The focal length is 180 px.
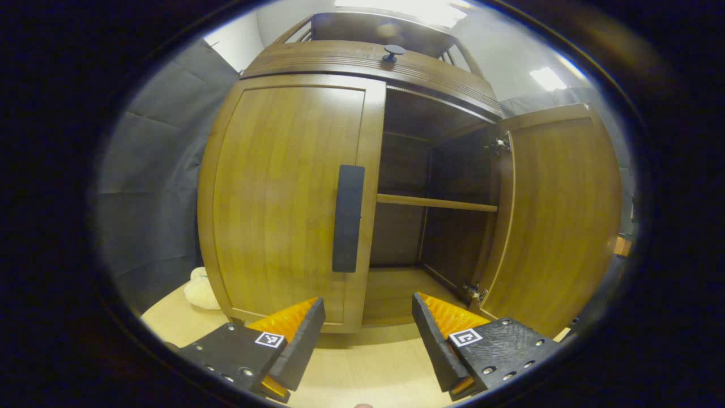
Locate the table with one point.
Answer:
(362, 368)

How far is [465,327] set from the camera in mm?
68

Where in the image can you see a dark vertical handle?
[347,218]

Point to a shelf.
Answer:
(436, 202)

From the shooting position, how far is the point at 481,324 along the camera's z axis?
0.07 meters

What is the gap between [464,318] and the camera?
7.8 centimetres

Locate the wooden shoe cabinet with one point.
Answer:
(362,56)
